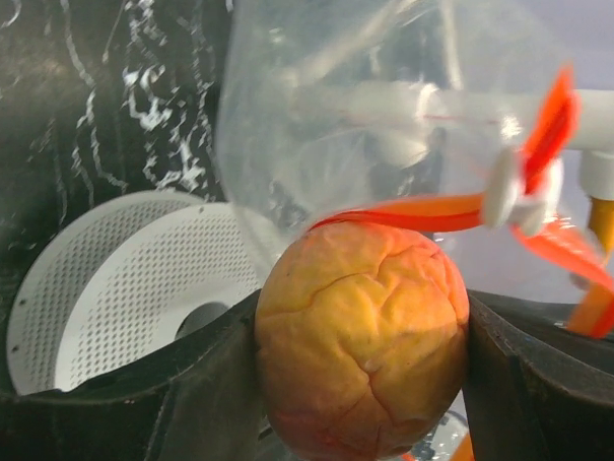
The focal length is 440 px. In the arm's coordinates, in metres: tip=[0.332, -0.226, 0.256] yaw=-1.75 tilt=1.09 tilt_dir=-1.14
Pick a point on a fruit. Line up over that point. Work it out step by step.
Fruit: at (361, 309)
Spot straight below the gripper: (41, 205)
Error right in the image ≈ -0.032 m (measured parallel to the ground, though from here the point appears right of the landing spot)
Error up in the image ≈ 0.016 m (measured parallel to the ground, though from here the point appears below the landing spot)
Image right, in the arm's axes = (cos(yaw), sin(yaw)) = (cos(-1.75), sin(-1.75)) = (-0.178, -0.984)
Image up, in the arm's axes = (-sin(yaw), cos(yaw)) = (0.984, -0.178)
Move = error right · image right + error up · image up = -0.032 · (-0.178, -0.984) + 0.016 · (0.984, -0.178) = (0.021, 0.029) m
New position = tip + move = (0.332, -0.226) + (0.021, 0.029) = (0.353, -0.197) m
Length of the move = √(0.021² + 0.029²) = 0.036 m
Lined up before the move (within 0.02 m)? 0.036 ≥ 0.02, so no
